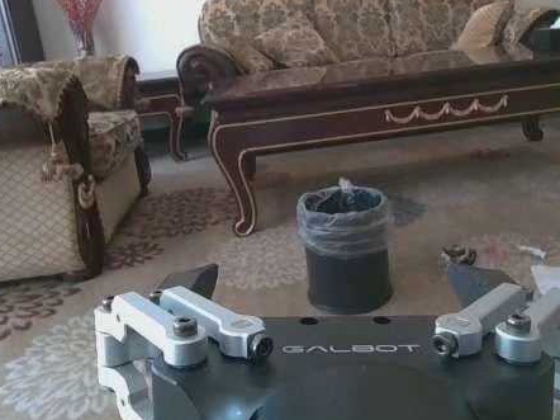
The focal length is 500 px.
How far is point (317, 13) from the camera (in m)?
3.398
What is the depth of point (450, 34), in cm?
344.0
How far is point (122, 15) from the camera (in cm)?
351.8
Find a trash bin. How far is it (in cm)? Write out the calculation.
Location: (345, 221)
Edges: (305, 252), (387, 242)
Span in pixels = sqrt((387 - 305)^2 + (252 - 242)^2) = 83 px
Actual span: about 20.2 cm
Distance from the camera = focal length * actual span / span in pixels = 500 * 20.2 / 83 = 121.7 cm
